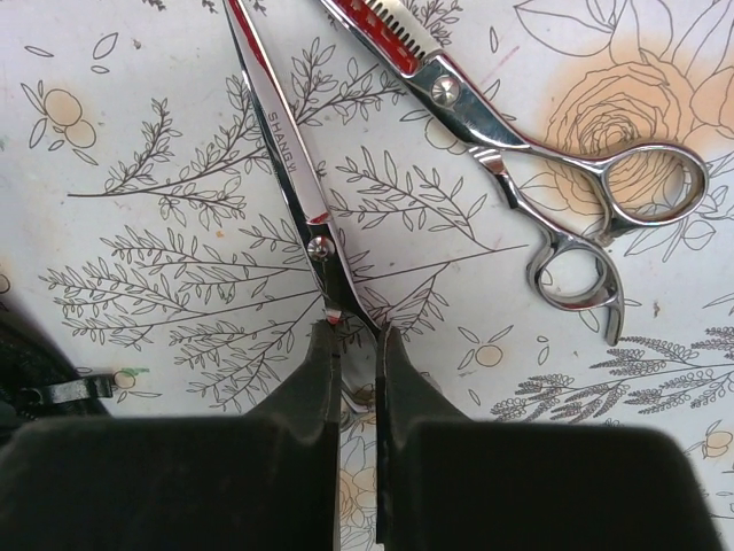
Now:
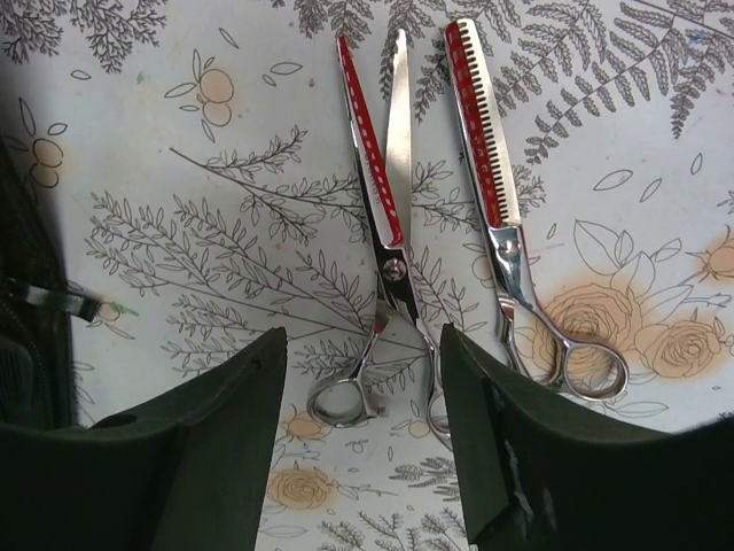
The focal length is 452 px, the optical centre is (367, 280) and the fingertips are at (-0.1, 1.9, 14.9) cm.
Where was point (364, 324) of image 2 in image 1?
[353, 269]
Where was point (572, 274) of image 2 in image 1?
[555, 77]
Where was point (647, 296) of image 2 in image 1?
[675, 46]
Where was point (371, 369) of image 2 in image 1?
[395, 314]
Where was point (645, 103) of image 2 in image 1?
out of view
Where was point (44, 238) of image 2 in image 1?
[18, 338]
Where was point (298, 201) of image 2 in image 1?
[207, 176]
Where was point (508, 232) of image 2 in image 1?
[432, 70]
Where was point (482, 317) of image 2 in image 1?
[477, 191]
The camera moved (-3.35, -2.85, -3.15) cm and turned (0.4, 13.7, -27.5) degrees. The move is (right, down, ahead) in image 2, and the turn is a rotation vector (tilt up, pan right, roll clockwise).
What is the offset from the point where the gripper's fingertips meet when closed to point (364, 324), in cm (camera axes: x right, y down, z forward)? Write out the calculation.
Same point in image 1: (353, 269)
Lens distortion: small
With the camera's turn undone = (353, 269) rotated by (-0.4, -13.7, 27.5) degrees = (252, 240)
Shift in x = 252 − 364 = -112 px
Pixels from centre = 252 − 367 = -115 px
Depth = (focal length × move right − pixels from centre × move ahead) ÷ shift = (452 × (-3.35) − (-115) × (-3.15)) ÷ (-112) = (-1514.2 − 362.25) ÷ (-112) = -1876.45 ÷ (-112) = 16.8 cm
Right of the camera = (x − centre x) × depth ÷ focal length = (364 − 367) × 16.8 ÷ 452 = -0.1 cm
Down from the camera = (y − centre y) × depth ÷ focal length = (324 − 280) × 16.8 ÷ 452 = 1.6 cm
From the fingertips = (right, down, depth) − fingertips = (-0.1, 1.6, 16.8) − (-0.1, 1.9, 14.9) = (0.0, -0.3, 1.9) cm
Would the fingertips close on that exact spot? maybe
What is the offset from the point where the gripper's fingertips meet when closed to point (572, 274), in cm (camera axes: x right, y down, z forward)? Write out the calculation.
Same point in image 1: (555, 77)
Lens distortion: small
With the camera's turn undone = (555, 77) rotated by (-0.4, -13.7, 27.5) degrees = (505, 174)
Shift in y = 174 − 274 = -100 px
Pixels from centre = 174 − 280 = -106 px
Depth = (focal length × move down − pixels from centre × move ahead) ÷ shift = (452 × (-2.85) − (-106) × (-3.15)) ÷ (-100) = (-1288.2 − 333.9) ÷ (-100) = -1622.1 ÷ (-100) = 16.2 cm
Right of the camera = (x − centre x) × depth ÷ focal length = (572 − 367) × 16.2 ÷ 452 = 7.3 cm
Down from the camera = (y − centre y) × depth ÷ focal length = (274 − 280) × 16.2 ÷ 452 = -0.2 cm
From the fingertips = (right, down, depth) − fingertips = (7.3, -0.2, 16.2) − (-0.1, 1.9, 14.9) = (7.4, -2.1, 1.3) cm
Would the fingertips close on that exact spot? no
